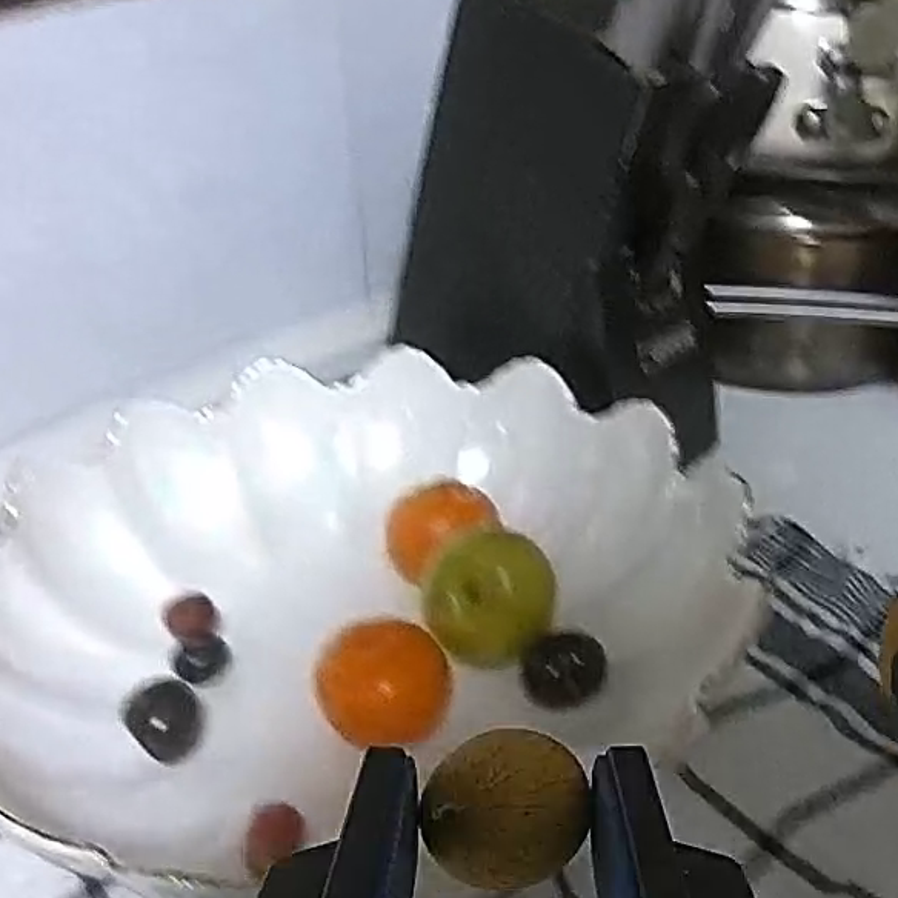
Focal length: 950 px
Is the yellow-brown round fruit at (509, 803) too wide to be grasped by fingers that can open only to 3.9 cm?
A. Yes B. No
B. No

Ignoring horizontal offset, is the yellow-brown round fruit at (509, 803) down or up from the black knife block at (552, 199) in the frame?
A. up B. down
B. down

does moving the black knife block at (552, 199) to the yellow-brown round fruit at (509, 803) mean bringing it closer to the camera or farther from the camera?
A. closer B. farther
A. closer

